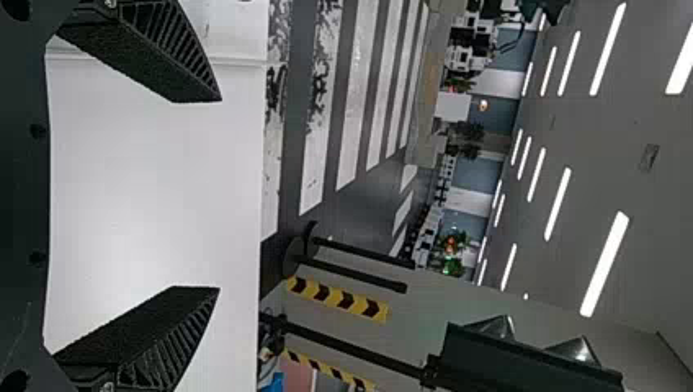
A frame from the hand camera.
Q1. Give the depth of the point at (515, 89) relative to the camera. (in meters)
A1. 13.3 m

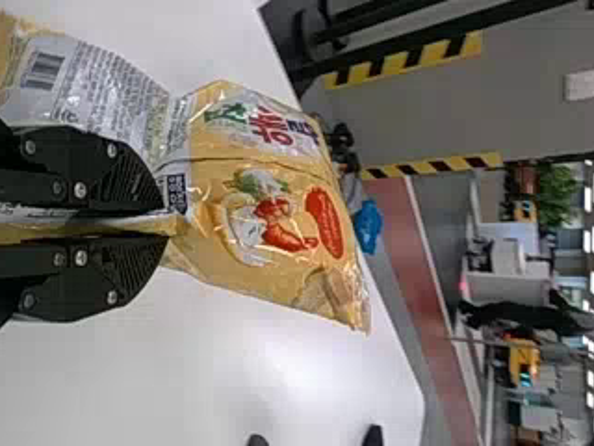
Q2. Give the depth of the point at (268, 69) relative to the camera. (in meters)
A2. 0.5 m

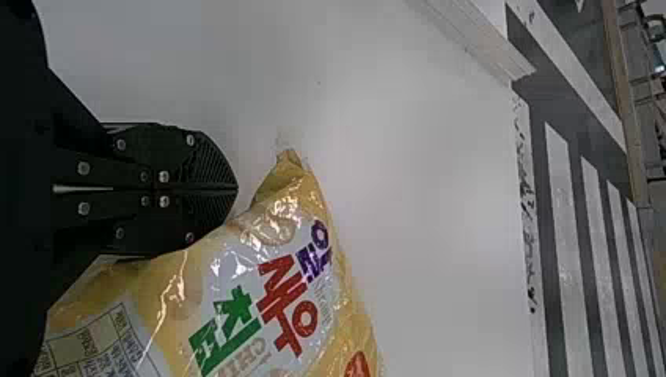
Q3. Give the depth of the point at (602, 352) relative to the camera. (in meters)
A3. 2.9 m

